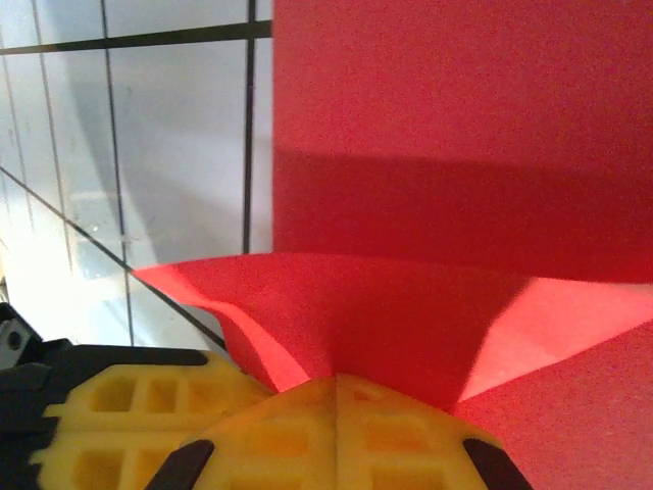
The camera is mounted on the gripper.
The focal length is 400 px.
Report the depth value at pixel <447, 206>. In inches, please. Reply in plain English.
Pixel <447, 206> appears at a camera distance of 2.9 inches.

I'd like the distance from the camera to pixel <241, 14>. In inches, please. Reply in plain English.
Relative to the camera, pixel <241, 14> sits at a depth of 4.1 inches.

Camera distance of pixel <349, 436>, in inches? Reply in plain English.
The distance from the camera to pixel <349, 436> is 2.5 inches.

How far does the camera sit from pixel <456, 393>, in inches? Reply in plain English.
The depth of pixel <456, 393> is 3.0 inches.

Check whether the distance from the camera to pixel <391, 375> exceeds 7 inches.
No

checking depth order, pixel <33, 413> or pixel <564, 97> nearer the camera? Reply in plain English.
Comparing pixel <33, 413> with pixel <564, 97>, the nearer to the camera is pixel <564, 97>.

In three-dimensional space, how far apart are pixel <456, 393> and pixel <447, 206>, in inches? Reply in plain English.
Going straight from pixel <456, 393> to pixel <447, 206> covers 1.4 inches.

